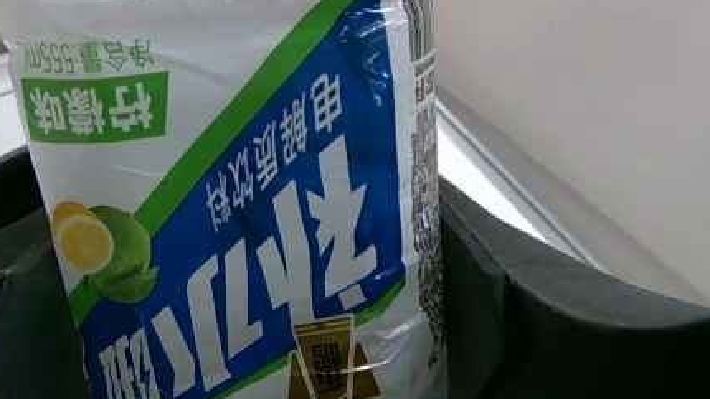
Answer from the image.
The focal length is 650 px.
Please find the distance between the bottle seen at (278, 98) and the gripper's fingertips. 7.2 centimeters
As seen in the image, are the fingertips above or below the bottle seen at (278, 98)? below
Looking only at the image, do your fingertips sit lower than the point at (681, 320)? no
